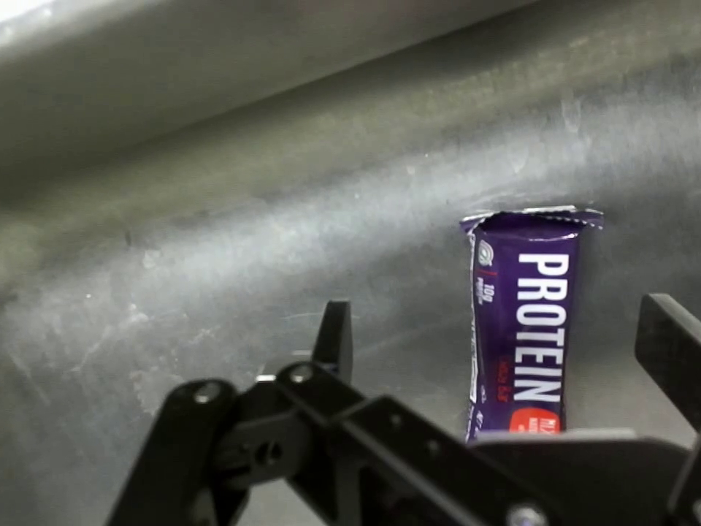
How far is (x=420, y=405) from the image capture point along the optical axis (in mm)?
229

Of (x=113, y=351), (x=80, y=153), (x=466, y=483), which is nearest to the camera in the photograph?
(x=466, y=483)

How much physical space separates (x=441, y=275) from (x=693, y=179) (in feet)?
0.322

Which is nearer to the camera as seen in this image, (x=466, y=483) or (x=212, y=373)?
(x=466, y=483)

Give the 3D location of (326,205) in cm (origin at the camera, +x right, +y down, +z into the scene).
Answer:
(-0.9, -2.3, 21.3)

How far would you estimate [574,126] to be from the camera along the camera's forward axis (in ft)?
0.612

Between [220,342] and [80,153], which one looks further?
[220,342]

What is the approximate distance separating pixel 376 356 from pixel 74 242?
136 mm

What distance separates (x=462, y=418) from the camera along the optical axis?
0.227 metres

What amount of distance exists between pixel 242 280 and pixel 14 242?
95mm

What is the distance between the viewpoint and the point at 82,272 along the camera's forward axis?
0.787 ft

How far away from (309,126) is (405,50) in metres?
0.045

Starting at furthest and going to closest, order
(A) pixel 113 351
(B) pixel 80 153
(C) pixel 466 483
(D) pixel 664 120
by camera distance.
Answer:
(A) pixel 113 351 → (B) pixel 80 153 → (D) pixel 664 120 → (C) pixel 466 483

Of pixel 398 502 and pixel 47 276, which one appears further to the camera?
pixel 47 276

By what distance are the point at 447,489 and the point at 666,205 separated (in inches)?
6.32

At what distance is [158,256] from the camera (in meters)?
0.232

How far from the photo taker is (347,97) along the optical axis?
19.9 cm

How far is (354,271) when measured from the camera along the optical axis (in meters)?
0.219

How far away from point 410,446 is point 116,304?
193 millimetres

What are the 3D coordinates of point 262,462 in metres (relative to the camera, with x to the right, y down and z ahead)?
(-0.017, 0.039, 0.106)

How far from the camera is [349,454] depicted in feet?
0.301

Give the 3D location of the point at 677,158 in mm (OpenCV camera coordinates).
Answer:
(117, -38, 182)

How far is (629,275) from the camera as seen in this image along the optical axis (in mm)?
196
